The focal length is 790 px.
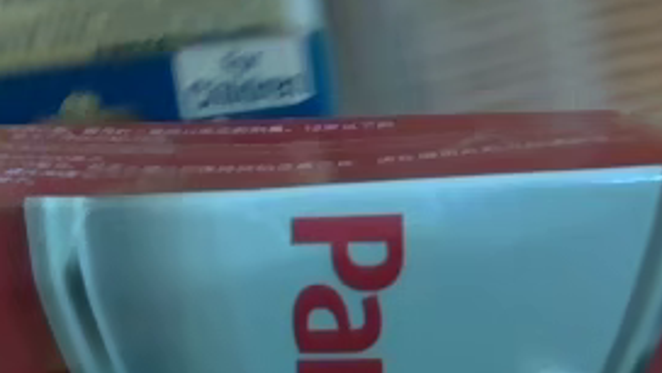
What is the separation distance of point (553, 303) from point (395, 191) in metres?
0.01

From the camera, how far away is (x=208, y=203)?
2.12 inches

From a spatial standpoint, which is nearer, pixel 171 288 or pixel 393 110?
pixel 171 288

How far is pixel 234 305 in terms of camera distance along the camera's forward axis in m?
0.06

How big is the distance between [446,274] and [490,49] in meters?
0.15

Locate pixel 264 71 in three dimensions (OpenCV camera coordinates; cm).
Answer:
(-1.3, -2.2, 15.4)

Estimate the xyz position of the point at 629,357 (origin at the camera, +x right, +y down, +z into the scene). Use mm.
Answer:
(22, 13, 60)

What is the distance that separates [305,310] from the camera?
57mm

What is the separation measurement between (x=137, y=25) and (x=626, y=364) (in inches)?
4.50

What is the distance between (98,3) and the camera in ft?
0.48

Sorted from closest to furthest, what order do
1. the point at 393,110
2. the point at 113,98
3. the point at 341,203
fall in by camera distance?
the point at 341,203 < the point at 113,98 < the point at 393,110

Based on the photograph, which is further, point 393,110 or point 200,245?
point 393,110

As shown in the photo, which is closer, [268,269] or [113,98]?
[268,269]

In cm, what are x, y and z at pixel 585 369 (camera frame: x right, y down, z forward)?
(1.9, 1.4, 6.0)

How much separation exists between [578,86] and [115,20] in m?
0.12

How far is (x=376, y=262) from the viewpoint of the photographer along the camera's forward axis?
56 millimetres

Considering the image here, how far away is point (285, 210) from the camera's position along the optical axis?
54 mm

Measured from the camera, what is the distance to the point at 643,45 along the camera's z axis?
0.691 feet

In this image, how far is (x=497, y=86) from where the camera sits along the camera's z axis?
7.96 inches

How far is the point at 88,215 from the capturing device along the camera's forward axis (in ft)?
0.18

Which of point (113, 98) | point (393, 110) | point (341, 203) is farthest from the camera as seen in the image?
point (393, 110)
